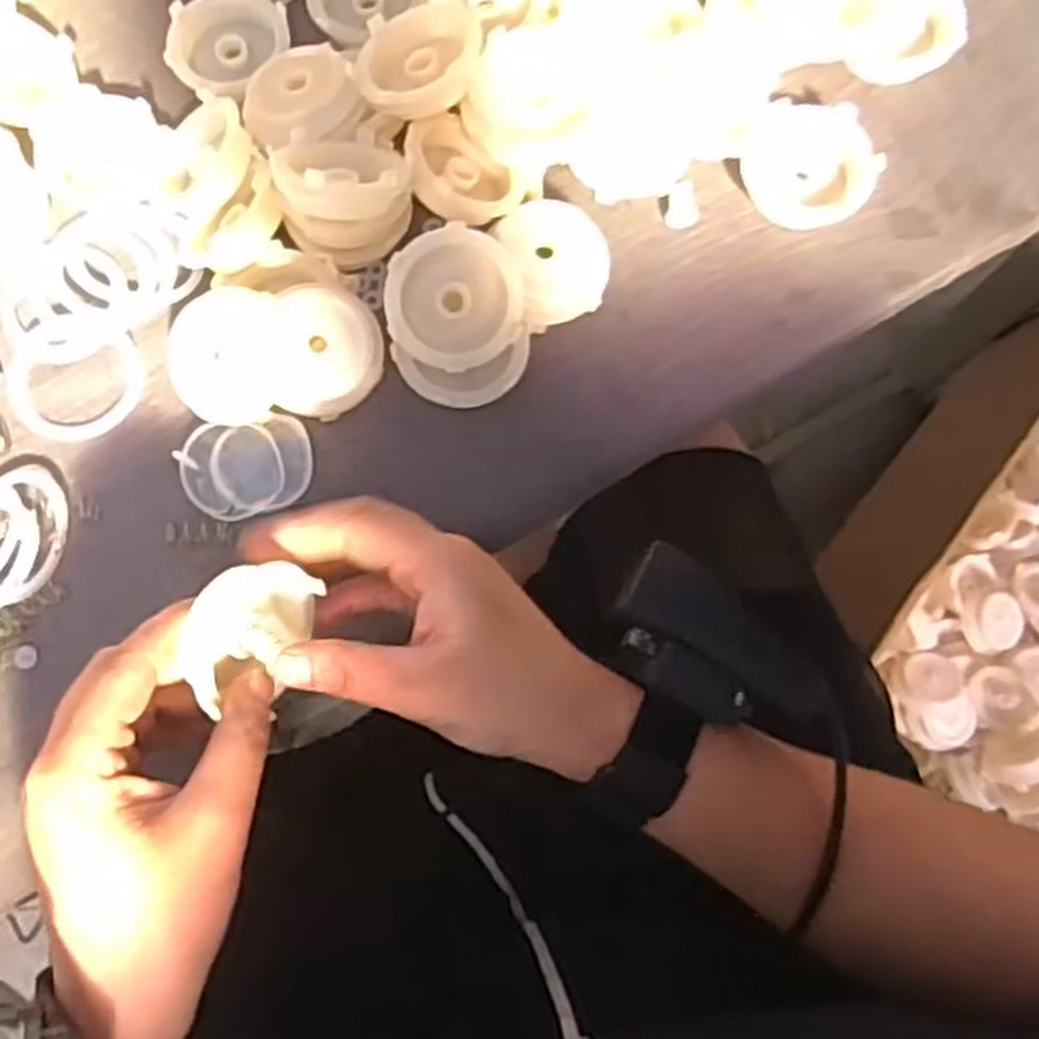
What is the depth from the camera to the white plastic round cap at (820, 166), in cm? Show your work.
Opposite edges: (737, 165), (885, 165)
Physical size parallel to the image plane ≈ 6.4 cm
Apparent size = 885 - 737 = 148 px
Focal length ≈ 960 px
Depth = focal length · physical size / apparent size = 960 · 6.4 / 148 = 41.5 cm
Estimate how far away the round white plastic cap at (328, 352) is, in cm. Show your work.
Opposite edges: (328, 284), (328, 421)
Physical size parallel to the image plane ≈ 5.6 cm
Apparent size = 421 - 284 = 137 px
Depth = focal length · physical size / apparent size = 960 · 5.6 / 137 = 39.2 cm
